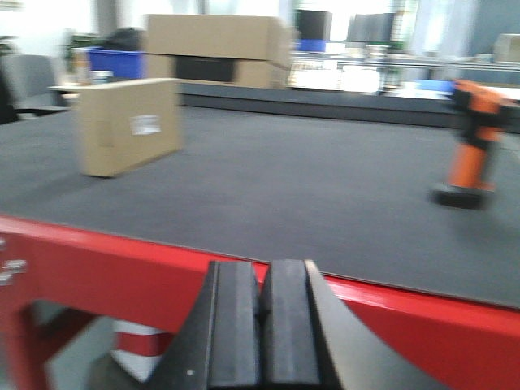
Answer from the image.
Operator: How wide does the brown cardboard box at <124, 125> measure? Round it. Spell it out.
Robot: Fourteen centimetres.
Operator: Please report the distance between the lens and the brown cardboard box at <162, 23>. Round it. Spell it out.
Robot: One hundred seventy-two centimetres.
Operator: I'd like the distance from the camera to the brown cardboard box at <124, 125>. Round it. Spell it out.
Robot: Sixty-five centimetres.
